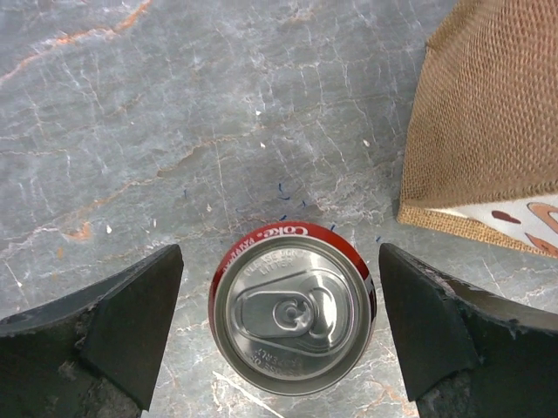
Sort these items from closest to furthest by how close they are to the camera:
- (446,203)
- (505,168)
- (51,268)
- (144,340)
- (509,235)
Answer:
1. (144,340)
2. (505,168)
3. (446,203)
4. (509,235)
5. (51,268)

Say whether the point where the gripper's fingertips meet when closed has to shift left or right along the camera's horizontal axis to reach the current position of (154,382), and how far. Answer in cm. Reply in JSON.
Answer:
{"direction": "left", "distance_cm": 4.2}

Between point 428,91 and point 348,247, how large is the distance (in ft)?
0.49

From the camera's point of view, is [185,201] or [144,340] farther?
[185,201]

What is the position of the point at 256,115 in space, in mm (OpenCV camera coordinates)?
(-20, -66, 243)

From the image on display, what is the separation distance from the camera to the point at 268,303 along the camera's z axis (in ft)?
0.38

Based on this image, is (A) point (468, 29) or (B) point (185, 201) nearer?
(A) point (468, 29)

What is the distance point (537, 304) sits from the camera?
0.22 metres

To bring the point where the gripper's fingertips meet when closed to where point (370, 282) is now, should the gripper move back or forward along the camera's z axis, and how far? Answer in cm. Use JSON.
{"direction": "back", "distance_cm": 2.6}

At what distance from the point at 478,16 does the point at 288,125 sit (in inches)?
4.93

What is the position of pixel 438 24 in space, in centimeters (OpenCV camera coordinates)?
(11.3, -13.5, 24.6)

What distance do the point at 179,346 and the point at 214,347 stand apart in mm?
24

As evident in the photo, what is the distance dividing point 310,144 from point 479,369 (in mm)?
186

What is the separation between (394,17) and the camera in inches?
9.78

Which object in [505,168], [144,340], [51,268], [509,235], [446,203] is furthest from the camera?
[51,268]

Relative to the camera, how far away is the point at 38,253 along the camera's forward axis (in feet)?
0.78

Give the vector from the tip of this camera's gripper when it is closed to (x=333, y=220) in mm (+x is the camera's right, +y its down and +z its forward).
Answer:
(36, -11, 83)

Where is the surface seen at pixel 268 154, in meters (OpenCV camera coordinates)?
(-0.011, -0.038, 0.239)

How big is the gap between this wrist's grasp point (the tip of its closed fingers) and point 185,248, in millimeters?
107

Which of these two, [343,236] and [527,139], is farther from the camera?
[343,236]

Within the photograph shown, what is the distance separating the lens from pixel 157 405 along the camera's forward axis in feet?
0.73

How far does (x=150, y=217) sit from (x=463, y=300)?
20.6cm

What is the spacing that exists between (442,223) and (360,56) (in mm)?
132

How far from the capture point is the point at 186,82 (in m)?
0.25

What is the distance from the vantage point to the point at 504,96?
0.14 m

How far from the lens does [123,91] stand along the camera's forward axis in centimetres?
24.9

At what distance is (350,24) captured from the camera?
249 millimetres
